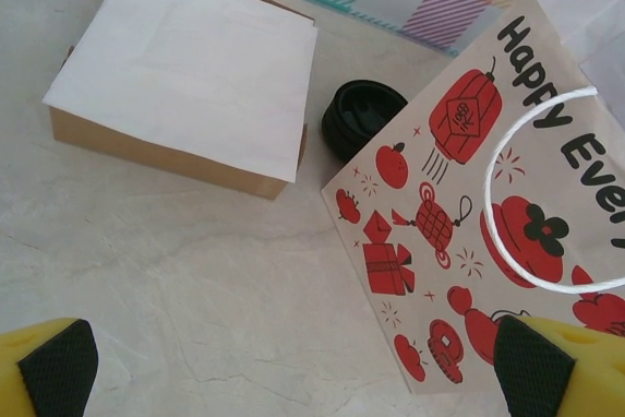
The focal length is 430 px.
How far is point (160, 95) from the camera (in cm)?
35.4
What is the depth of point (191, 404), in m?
0.315
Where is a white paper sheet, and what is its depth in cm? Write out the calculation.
Location: (184, 62)
Endpoints: (89, 26), (303, 106)
Size in the image = √((303 - 89)² + (106 - 26)²) = 228 px
Physical size ≈ 19.7 cm
Depth = focal length · physical size / size in the image = 430 · 19.7 / 228 = 37.2 cm
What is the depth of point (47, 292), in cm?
31.4
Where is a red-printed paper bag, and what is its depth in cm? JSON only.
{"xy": [405, 203], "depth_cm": 34.2}
